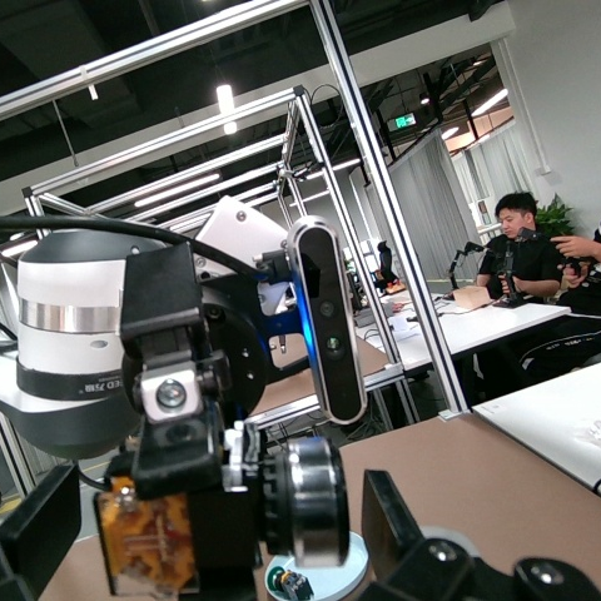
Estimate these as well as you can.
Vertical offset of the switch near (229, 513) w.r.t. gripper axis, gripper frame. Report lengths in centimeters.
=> down: 0.2 cm
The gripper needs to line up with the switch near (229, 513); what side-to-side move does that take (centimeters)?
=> right: 0.2 cm
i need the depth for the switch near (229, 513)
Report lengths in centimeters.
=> about 14.6 cm
